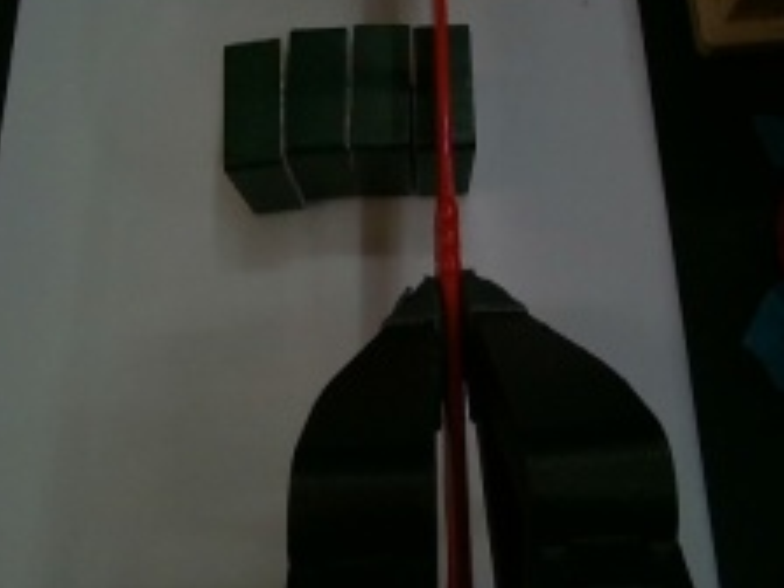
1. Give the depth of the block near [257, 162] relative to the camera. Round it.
19 cm
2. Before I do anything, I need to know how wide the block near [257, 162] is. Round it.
2 cm
